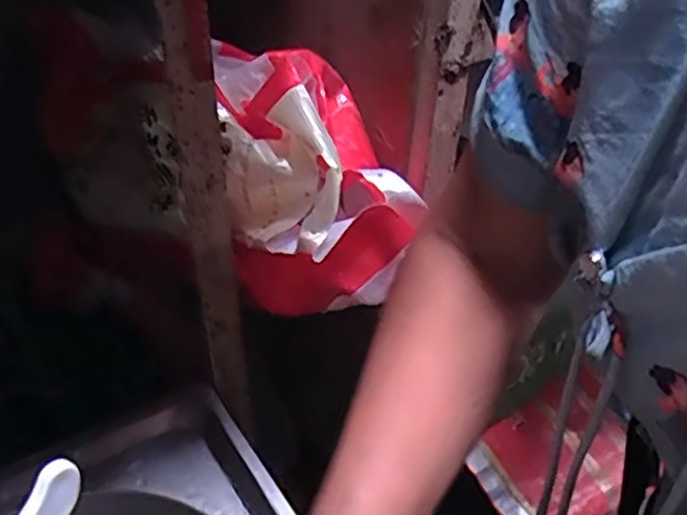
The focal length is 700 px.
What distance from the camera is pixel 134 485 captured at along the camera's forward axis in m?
0.461

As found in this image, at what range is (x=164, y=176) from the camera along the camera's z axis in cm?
47.5

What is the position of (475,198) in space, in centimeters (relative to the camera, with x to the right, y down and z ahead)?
(6.6, -3.0, 35.4)

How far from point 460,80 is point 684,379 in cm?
25.4

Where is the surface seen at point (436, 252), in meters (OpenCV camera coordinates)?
(0.049, -0.002, 0.368)

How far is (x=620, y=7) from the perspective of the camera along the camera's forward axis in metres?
0.242

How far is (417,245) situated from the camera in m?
0.381

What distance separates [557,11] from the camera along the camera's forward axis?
280 millimetres

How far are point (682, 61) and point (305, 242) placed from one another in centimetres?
24.0

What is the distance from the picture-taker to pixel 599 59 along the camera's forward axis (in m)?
0.255

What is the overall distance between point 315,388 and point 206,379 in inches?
7.96

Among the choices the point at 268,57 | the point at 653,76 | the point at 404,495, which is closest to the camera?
the point at 653,76

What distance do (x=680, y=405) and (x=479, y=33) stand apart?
26.8 centimetres

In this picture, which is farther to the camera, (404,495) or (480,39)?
(480,39)

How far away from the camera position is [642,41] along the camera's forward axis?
0.242 meters

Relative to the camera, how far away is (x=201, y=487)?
1.495ft

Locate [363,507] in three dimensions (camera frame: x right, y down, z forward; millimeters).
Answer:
(9, 114, 319)

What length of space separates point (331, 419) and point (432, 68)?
1.336 feet

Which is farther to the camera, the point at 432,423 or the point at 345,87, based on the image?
the point at 345,87

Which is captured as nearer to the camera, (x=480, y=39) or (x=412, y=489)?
(x=412, y=489)

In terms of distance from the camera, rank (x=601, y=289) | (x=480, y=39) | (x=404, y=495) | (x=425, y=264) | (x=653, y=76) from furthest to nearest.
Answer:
(x=480, y=39)
(x=425, y=264)
(x=404, y=495)
(x=601, y=289)
(x=653, y=76)

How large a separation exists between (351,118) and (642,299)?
0.985 feet

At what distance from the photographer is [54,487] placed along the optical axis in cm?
20.8
